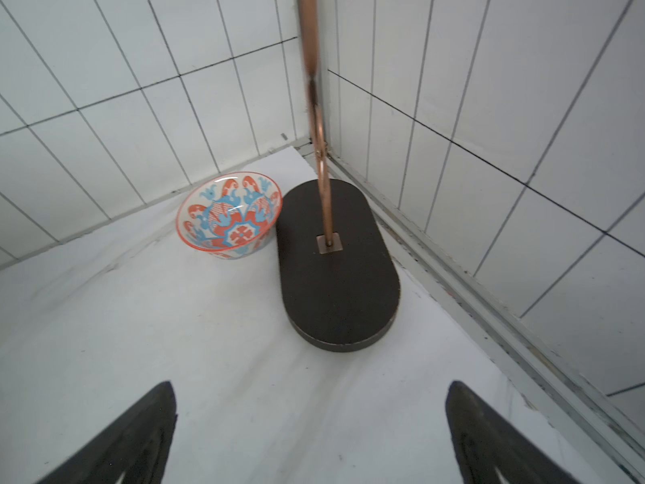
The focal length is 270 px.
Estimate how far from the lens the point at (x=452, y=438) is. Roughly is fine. 9 centimetres
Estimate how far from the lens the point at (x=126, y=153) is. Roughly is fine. 38 centimetres
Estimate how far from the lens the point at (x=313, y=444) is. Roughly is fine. 21 centimetres
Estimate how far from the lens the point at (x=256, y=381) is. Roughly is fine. 25 centimetres
